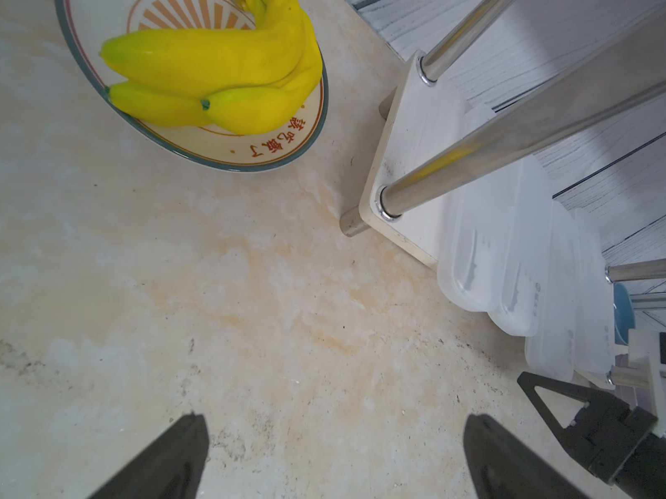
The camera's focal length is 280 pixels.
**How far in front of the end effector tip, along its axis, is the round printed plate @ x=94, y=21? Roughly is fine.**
18 centimetres

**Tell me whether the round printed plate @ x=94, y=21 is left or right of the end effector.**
Left

